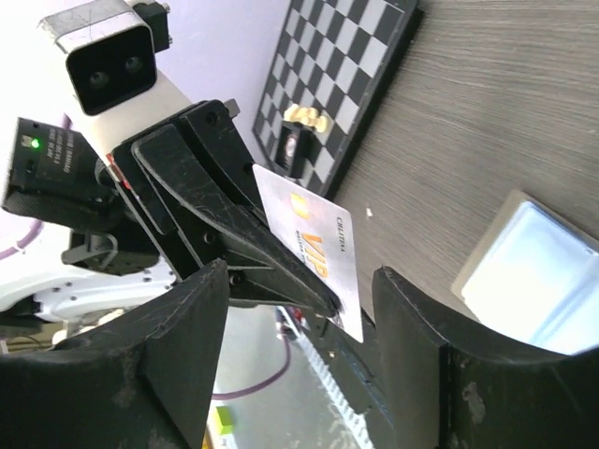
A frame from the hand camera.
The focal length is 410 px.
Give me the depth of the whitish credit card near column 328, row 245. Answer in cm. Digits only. 16.3
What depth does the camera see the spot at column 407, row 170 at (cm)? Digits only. 41.5
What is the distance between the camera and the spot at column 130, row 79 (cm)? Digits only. 20.2
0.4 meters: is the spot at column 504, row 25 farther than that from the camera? no
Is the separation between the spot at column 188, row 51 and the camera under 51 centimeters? no
